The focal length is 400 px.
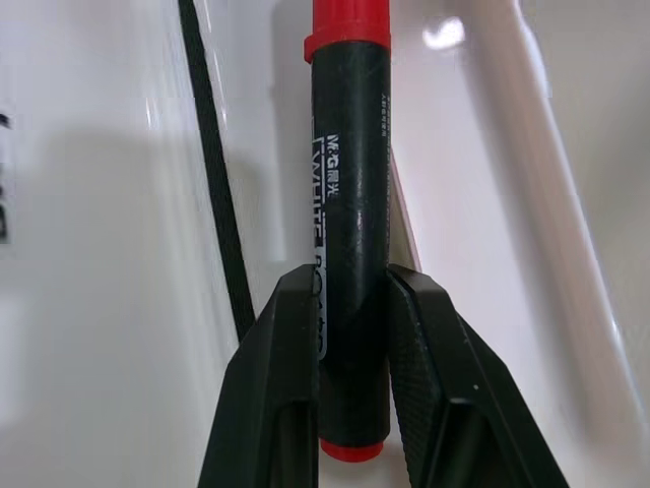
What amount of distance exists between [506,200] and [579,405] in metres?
0.060

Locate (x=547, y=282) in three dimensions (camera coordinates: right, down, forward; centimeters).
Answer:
(6.1, 1.1, 11.0)

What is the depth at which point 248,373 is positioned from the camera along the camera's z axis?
66 millimetres

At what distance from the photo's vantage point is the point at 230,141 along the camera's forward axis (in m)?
0.116

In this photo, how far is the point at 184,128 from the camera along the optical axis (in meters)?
0.113

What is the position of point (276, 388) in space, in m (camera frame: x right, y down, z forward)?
(-0.007, 0.022, 0.061)

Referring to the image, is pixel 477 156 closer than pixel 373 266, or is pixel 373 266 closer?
pixel 373 266

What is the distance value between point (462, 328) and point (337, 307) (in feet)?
0.095

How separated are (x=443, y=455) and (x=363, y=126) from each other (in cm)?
6.6

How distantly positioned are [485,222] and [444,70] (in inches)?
1.82

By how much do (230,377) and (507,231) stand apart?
86mm

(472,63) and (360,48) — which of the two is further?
(472,63)

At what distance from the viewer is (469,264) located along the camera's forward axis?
115 mm

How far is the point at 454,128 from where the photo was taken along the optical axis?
11.6 centimetres

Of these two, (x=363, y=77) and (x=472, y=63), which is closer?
(x=363, y=77)

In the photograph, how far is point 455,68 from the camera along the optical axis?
0.116 meters

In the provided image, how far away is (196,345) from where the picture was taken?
0.109m

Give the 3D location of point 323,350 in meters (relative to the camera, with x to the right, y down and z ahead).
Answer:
(-0.001, 0.024, 0.092)

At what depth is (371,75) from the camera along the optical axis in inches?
3.53

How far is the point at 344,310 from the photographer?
0.293ft

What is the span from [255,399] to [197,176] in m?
0.072
